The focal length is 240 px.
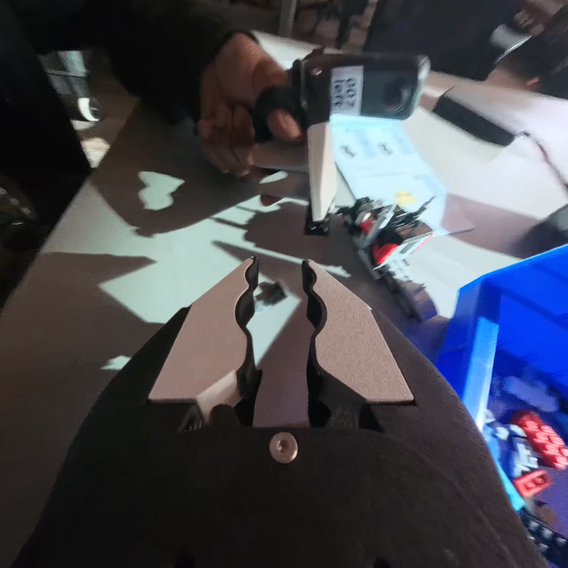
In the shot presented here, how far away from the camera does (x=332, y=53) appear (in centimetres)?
21.1

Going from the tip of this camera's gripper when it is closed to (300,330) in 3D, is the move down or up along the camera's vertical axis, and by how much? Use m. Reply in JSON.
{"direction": "down", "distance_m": 0.052}

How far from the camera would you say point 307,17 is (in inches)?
105.94

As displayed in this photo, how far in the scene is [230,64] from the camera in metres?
0.185

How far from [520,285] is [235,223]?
0.745 feet

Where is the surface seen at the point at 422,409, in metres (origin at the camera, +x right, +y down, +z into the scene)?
(0.036, 0.033, 0.062)

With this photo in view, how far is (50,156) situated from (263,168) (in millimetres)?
227

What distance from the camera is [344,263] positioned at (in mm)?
226

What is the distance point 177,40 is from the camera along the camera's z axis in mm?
199

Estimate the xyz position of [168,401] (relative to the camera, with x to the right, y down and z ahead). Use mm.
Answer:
(-30, 31, 63)

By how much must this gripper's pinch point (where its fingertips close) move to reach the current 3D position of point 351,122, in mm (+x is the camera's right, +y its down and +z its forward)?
(92, -204, 169)

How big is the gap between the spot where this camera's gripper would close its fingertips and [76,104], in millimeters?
1878

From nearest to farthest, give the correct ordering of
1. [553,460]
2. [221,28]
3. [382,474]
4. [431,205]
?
[382,474]
[553,460]
[221,28]
[431,205]

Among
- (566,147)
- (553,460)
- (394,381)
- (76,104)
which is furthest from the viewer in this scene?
(76,104)

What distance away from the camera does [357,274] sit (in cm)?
22.2

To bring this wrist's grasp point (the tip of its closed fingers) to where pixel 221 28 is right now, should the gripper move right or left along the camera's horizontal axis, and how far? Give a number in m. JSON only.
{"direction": "left", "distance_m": 0.048}

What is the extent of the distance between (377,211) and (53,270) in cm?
26.0

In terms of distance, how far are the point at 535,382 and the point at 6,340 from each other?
390 millimetres

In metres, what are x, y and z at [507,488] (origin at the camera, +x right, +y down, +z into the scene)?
(0.143, 0.132, 0.153)

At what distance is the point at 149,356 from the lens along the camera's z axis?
2.91 inches

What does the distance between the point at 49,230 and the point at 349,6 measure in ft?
4.439

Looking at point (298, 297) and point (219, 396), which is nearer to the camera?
point (219, 396)

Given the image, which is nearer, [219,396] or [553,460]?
[219,396]

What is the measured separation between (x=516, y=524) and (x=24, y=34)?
17.14 inches

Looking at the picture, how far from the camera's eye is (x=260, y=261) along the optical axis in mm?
213

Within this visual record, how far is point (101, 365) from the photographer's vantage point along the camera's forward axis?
159 millimetres

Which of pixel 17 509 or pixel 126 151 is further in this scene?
pixel 126 151
